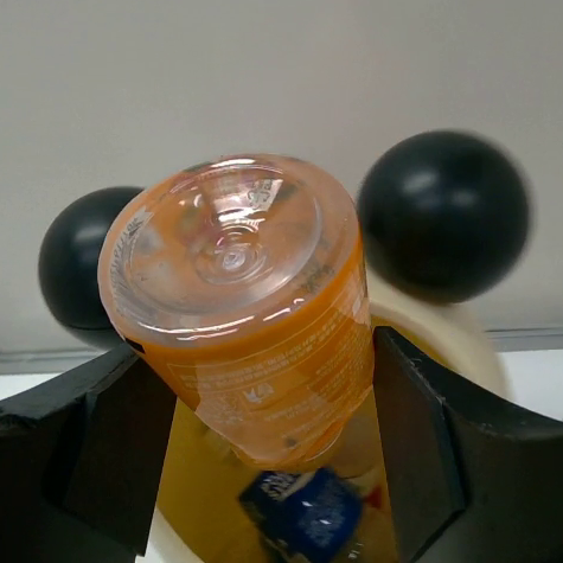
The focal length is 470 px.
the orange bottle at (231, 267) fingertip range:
2 inches
